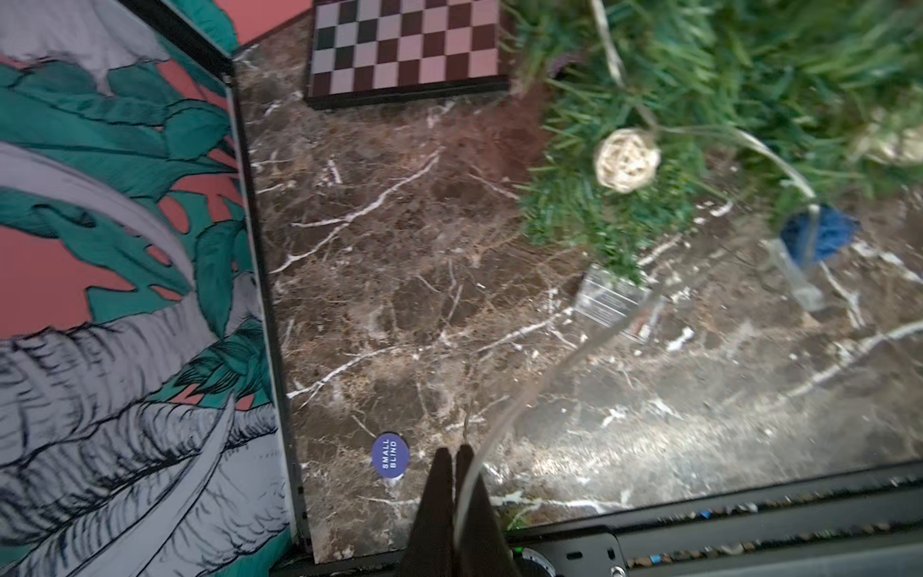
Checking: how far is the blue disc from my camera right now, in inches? 15.2
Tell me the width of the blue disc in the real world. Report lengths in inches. 1.9
